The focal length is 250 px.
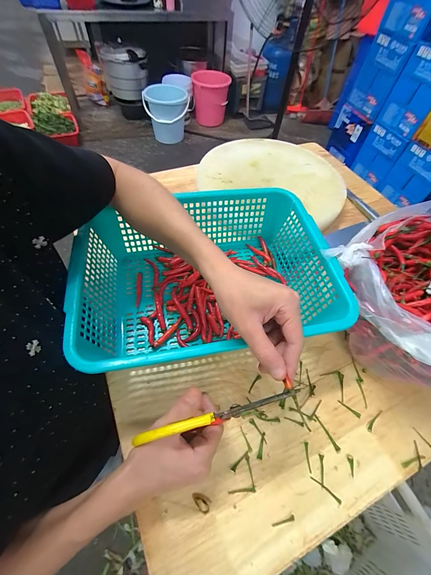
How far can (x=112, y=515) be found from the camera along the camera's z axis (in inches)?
10.28

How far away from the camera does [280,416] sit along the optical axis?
367mm

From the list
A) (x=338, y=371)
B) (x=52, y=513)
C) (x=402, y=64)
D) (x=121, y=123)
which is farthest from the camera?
(x=121, y=123)

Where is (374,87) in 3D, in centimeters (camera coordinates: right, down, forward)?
(80.5, -100.9, 125.5)

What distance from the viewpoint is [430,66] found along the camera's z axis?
98.0 centimetres

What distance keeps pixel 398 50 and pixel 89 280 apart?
1582mm

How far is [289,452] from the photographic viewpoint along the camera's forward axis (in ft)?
1.125

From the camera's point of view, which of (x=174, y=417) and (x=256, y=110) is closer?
(x=174, y=417)

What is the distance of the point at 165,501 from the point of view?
0.308 meters

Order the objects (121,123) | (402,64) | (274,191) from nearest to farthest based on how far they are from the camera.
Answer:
(274,191) < (402,64) < (121,123)

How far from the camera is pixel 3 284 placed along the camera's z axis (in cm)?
23.8

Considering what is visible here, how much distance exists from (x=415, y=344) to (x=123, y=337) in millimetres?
422

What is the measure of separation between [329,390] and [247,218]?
0.345m

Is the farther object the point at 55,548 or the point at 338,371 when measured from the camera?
the point at 338,371

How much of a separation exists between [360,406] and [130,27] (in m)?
2.804

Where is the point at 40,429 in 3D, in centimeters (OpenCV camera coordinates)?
(-18.0, 14.7, 25.7)

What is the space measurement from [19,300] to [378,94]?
1727mm

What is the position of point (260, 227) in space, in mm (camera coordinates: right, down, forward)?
(95, -128, 528)

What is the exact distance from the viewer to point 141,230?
36.8 cm

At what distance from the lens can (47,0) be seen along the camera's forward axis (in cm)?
157.2

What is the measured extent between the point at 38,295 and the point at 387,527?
1198mm

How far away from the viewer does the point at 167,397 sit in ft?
1.223

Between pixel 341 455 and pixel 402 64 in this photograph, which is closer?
pixel 341 455
